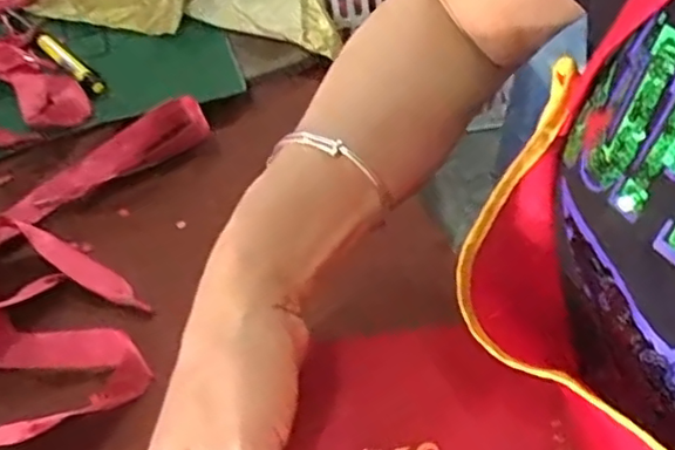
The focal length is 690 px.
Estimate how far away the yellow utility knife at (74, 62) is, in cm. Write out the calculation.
Edge pixels: (38, 35), (104, 93)
Real span parallel to the image plane ≈ 6.1 cm
Apparent span = √((104 - 38)² + (93 - 35)²) = 88 px
Distance = focal length · real span / apparent span = 690 · 6.1 / 88 = 47.8 cm
